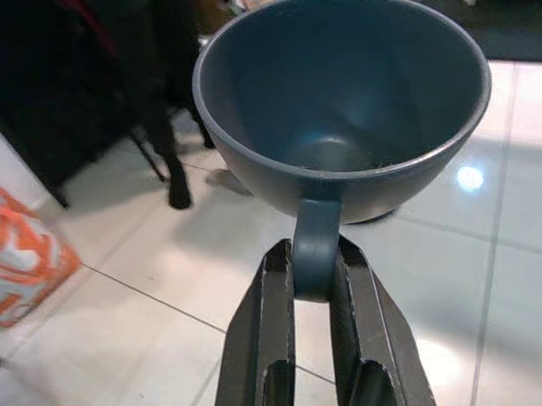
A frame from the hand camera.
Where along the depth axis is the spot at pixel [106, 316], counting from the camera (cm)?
97.7 cm
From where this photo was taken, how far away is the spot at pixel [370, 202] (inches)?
3.9 in
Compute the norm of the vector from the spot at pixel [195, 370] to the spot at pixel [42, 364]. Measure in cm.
39.6 cm
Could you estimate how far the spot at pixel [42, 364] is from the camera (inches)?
35.7 in
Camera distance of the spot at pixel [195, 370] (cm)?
84.6 cm
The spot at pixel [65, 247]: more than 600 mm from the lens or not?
Yes
